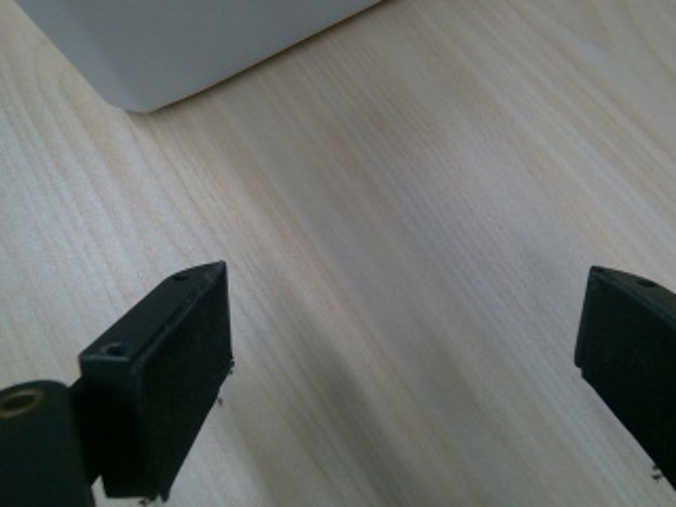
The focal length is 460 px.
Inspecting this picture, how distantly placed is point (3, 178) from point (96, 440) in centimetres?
11.7

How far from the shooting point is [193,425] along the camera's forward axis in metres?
0.081

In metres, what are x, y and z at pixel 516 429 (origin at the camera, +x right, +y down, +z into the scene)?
(0.051, 0.051, 0.129)

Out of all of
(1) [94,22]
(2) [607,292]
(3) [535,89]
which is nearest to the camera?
(2) [607,292]

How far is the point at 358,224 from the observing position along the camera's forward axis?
14.5 cm

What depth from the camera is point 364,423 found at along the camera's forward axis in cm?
12.9

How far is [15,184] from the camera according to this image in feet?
0.480

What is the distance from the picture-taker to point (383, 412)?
130mm

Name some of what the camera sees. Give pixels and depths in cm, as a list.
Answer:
- box (174, 43): 12.6 cm

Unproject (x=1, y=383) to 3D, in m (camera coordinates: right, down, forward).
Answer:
(-0.094, 0.036, 0.131)

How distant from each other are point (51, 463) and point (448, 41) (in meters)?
0.166

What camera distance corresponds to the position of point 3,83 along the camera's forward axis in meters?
0.155

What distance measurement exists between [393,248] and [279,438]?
65 millimetres

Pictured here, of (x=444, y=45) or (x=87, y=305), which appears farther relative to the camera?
(x=444, y=45)

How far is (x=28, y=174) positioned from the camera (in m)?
0.147

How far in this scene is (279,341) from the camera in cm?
13.5

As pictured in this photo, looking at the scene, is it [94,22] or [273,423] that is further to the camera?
[273,423]
